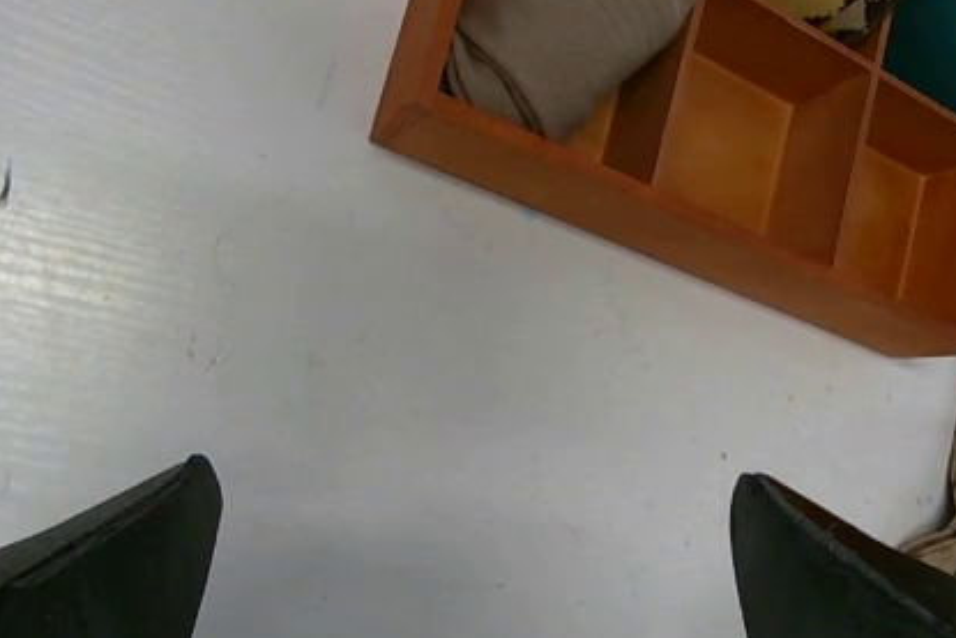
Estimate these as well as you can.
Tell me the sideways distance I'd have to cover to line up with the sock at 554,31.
Right: 0.7 inches.
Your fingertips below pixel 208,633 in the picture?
No.
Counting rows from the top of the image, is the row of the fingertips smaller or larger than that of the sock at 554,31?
Larger.
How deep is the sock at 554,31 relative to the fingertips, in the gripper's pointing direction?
7.5 inches.
